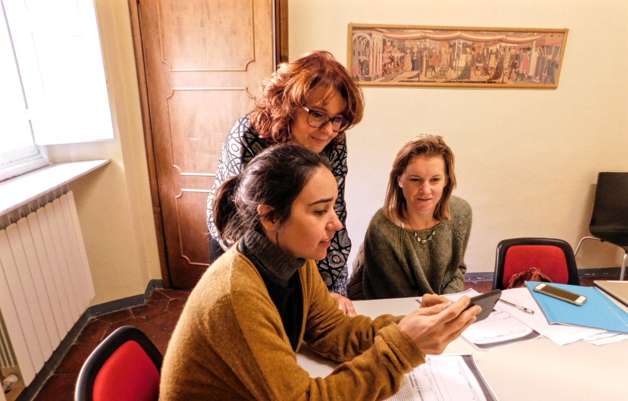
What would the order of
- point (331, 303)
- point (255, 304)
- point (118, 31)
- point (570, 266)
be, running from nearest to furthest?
point (255, 304) < point (331, 303) < point (570, 266) < point (118, 31)

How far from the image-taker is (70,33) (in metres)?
2.04

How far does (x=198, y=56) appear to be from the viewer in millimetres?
2340

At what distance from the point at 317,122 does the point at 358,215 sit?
166 cm

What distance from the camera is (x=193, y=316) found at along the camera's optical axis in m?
0.76

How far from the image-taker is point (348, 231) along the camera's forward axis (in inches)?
112

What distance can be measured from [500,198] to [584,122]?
815 mm

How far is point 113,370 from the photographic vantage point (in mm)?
821

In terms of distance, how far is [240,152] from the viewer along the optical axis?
4.46 feet

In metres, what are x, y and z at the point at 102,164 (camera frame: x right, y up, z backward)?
(-1.30, 0.22, -2.21)

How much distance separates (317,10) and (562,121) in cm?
199

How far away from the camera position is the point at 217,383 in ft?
2.55

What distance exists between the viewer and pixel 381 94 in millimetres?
2586

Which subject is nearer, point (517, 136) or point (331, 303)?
point (331, 303)

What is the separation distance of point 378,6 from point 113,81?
1.78 meters

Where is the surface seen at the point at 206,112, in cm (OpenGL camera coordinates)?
(-73, 60, -244)

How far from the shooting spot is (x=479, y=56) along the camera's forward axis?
2547mm

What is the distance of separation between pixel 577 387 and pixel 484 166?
6.82 feet

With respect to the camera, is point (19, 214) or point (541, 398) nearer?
point (541, 398)

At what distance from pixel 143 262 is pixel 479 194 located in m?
2.62

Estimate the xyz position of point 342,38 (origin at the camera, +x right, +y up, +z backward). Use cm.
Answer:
(20, 111, -246)

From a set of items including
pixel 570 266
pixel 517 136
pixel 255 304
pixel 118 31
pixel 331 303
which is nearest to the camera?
pixel 255 304

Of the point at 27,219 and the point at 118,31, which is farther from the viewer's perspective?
the point at 118,31
